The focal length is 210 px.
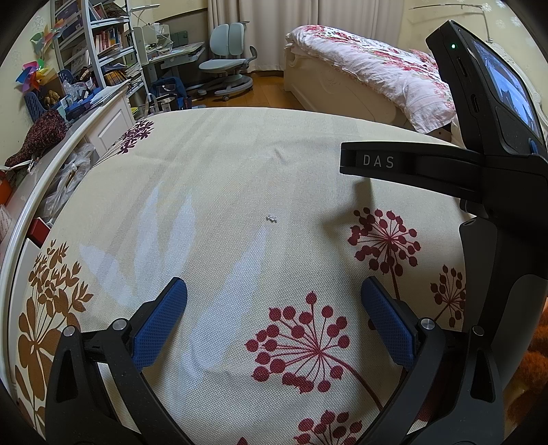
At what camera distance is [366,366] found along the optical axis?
0.081 metres

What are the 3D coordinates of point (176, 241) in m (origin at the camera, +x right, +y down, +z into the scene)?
(-0.064, 0.013, 0.127)

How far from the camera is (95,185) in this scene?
168mm

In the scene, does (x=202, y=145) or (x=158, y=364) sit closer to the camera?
(x=158, y=364)

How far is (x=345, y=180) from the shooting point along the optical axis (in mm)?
159

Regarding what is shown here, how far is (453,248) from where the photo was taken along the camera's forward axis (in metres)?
0.119

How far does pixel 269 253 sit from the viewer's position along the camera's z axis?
12.2 cm

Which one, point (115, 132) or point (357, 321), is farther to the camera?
point (115, 132)

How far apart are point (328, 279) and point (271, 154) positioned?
4.60 inches

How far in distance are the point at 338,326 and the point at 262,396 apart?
0.053m

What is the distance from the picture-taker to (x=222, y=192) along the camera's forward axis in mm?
152

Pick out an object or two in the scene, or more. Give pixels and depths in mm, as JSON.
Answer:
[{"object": "cream flower-print cloth", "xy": [212, 178], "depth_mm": 162}]

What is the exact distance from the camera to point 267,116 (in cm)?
22.5

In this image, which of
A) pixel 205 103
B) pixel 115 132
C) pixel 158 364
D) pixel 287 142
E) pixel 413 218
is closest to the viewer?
pixel 158 364

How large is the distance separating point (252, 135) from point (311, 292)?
160 millimetres

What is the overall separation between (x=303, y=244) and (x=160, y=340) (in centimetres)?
9.4

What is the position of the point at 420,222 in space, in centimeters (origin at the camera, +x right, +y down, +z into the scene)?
(11.1, 0.1, 13.4)

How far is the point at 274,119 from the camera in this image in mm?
219
